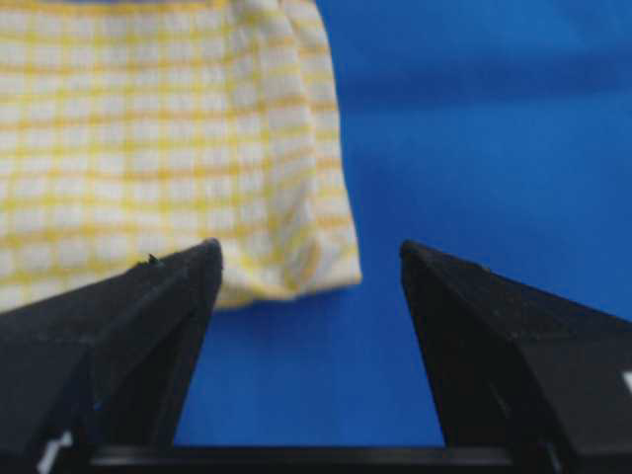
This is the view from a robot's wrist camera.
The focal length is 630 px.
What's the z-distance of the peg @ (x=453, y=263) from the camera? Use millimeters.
Not in this picture.

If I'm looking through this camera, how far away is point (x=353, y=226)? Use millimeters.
About 251 mm.

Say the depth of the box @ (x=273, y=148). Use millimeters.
Not visible.

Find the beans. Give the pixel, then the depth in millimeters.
Not in this picture.

